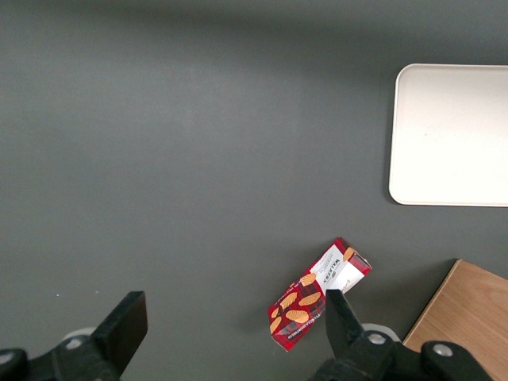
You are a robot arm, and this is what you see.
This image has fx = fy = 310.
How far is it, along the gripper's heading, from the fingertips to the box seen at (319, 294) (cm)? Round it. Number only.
36
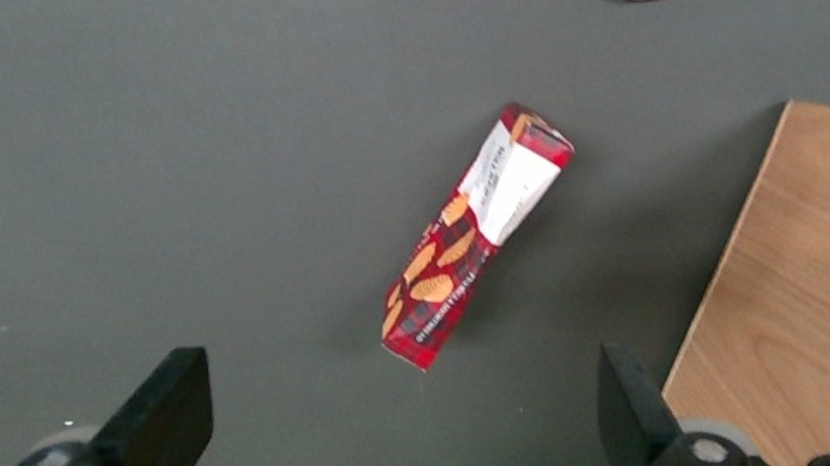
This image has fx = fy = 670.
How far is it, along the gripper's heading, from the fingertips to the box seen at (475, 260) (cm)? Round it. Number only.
32
